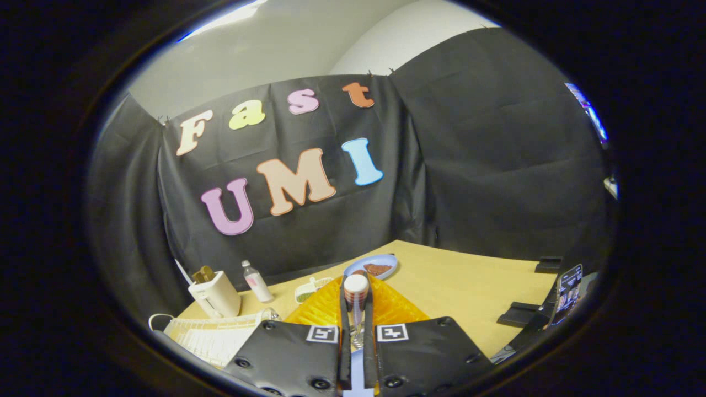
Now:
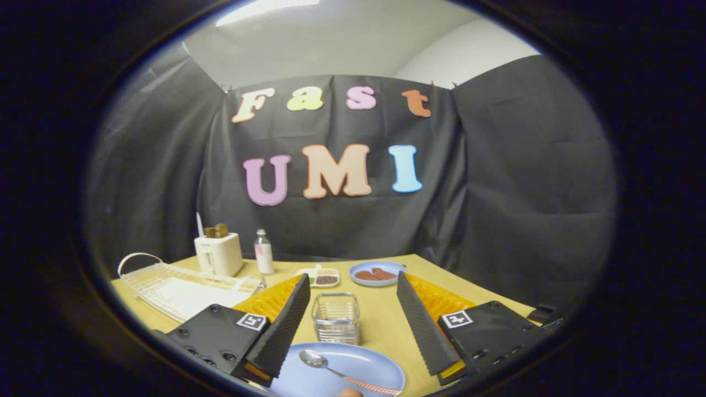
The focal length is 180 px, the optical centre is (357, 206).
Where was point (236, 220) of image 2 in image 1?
[215, 257]
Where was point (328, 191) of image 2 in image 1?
[294, 203]
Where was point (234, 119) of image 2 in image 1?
[178, 152]
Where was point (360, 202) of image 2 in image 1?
[328, 205]
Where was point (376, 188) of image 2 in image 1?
[340, 187]
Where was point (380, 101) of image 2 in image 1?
[322, 101]
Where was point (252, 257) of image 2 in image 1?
[246, 288]
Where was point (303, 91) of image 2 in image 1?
[242, 107]
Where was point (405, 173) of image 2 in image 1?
[363, 166]
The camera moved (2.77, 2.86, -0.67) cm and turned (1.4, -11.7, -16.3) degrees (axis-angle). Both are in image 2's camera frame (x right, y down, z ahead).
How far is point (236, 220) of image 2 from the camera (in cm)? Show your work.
Match in image 1: (215, 257)
Lens distortion: too large to triangulate
Depth ≈ 87.9 cm
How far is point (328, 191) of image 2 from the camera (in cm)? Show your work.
Match in image 1: (294, 203)
Lens distortion: small
Without the rotation = (294, 203) rotated by (-1.4, 11.7, 16.3) degrees = (335, 196)
Shift in x = 335 − 328 = 7 px, too small to triangulate
Depth ≈ 99.1 cm
